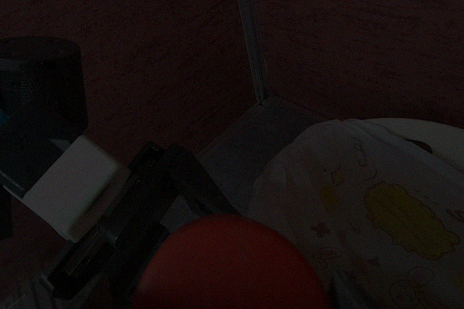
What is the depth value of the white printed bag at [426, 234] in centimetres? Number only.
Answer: 32.4
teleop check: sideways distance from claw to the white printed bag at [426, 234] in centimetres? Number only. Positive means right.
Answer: +24.2
